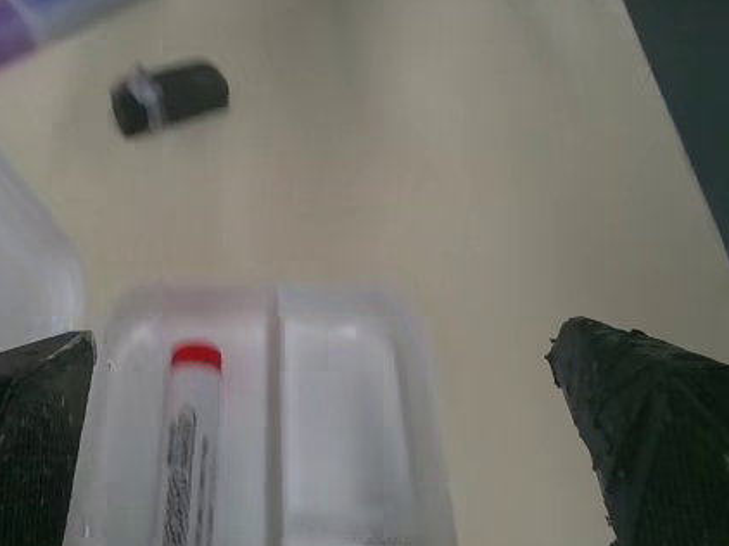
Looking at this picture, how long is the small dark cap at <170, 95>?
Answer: 3.9 centimeters
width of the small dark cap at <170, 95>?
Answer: 1.9 centimeters
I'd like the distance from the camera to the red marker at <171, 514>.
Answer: 16.4 centimeters
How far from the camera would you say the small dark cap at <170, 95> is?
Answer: 23.1 centimeters
